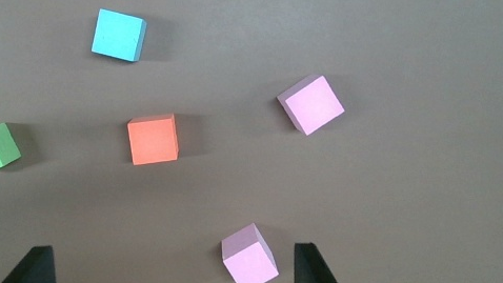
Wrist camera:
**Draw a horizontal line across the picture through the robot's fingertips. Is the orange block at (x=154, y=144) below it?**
no

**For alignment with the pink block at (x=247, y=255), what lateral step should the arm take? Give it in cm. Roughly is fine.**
right by 8

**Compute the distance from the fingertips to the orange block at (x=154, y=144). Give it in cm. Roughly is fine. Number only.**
41

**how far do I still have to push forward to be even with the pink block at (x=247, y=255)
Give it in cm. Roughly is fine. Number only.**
39

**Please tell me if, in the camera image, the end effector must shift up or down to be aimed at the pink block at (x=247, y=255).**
down

